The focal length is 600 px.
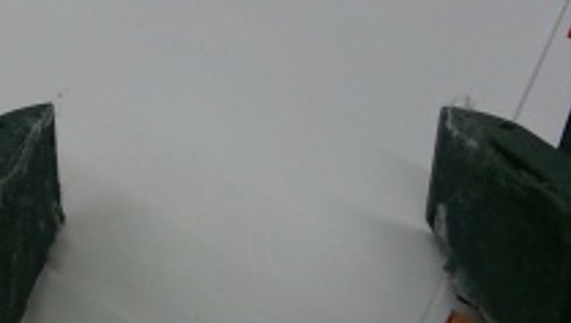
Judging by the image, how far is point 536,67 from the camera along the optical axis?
0.537 ft

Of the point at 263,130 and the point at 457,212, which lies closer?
the point at 457,212

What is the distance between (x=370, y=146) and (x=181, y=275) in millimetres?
52

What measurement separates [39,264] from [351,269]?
4.8 cm

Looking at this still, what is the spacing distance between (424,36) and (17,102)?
0.11 m

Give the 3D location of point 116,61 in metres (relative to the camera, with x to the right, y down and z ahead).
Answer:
(-0.045, -0.027, 0.153)

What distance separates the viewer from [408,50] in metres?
0.17

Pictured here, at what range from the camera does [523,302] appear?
80 millimetres

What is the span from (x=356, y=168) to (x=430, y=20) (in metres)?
0.08

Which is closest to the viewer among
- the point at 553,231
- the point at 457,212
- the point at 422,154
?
the point at 553,231

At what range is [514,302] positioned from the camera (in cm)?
8.2

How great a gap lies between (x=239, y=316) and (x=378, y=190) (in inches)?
1.51

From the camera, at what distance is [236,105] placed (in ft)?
0.46

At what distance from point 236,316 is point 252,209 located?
0.02 m

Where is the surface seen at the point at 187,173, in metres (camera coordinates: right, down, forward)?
(-0.019, 0.002, 0.113)

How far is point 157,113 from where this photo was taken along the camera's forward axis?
0.434ft

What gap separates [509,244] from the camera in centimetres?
8.2

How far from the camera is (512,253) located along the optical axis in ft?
0.27

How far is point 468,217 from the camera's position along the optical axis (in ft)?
0.30

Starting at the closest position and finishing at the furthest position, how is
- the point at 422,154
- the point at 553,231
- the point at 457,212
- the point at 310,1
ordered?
1. the point at 553,231
2. the point at 457,212
3. the point at 422,154
4. the point at 310,1

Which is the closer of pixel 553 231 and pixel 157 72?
pixel 553 231

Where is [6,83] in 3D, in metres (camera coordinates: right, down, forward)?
(-0.068, -0.019, 0.137)
